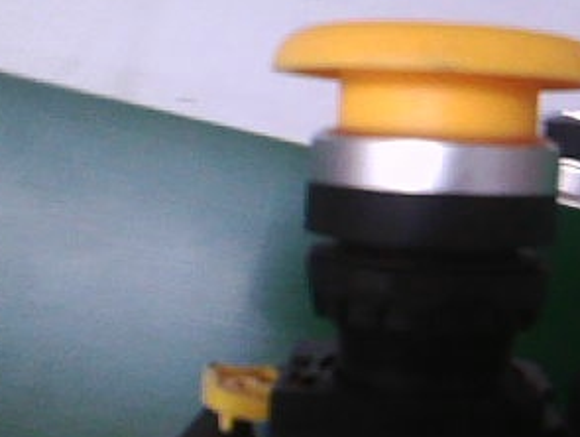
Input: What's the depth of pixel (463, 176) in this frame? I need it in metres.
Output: That's 0.098 metres.
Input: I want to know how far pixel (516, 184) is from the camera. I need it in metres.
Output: The depth is 0.100 metres.
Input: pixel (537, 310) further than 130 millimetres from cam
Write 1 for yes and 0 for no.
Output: 0
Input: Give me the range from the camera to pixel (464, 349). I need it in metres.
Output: Looks like 0.099 metres.
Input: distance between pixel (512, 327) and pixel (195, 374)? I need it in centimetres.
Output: About 12.1 centimetres.
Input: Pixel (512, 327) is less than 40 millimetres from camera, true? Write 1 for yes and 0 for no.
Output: 0
